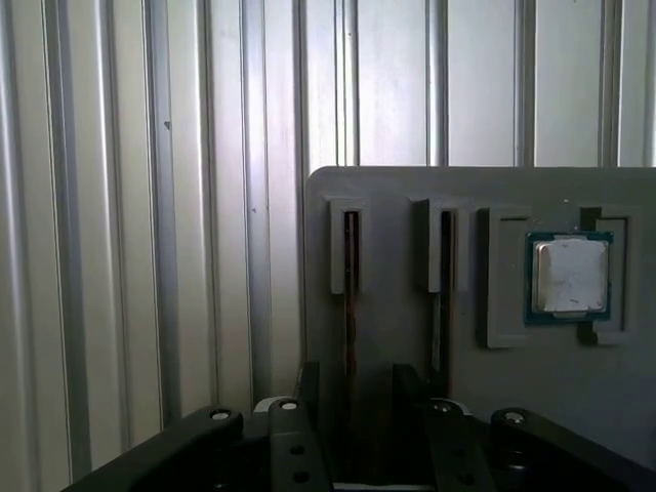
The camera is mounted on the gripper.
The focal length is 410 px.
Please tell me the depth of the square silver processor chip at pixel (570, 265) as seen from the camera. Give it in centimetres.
16.1 cm
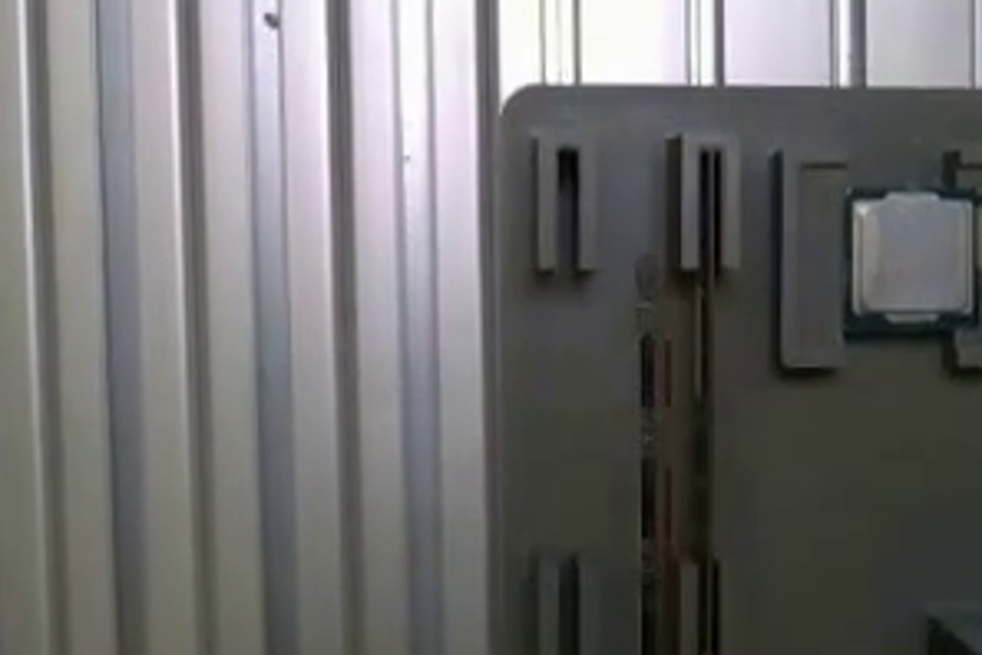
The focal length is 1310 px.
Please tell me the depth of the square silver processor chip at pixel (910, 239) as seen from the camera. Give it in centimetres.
33.7 cm
